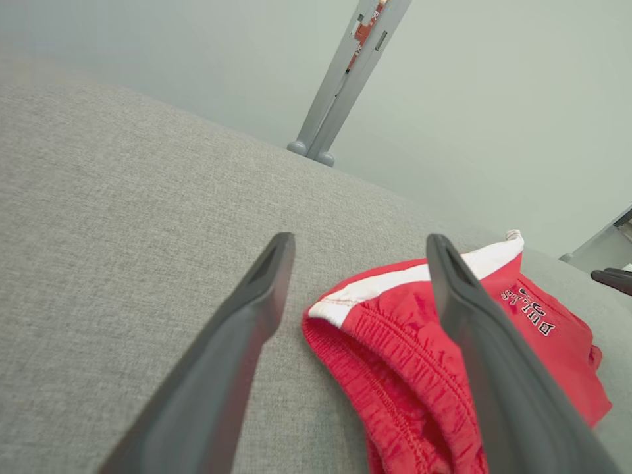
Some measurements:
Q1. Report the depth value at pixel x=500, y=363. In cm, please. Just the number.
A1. 6.2

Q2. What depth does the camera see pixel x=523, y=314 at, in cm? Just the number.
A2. 29.1

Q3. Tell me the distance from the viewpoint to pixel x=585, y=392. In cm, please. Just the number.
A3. 24.5

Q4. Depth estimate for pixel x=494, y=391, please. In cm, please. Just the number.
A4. 6.0

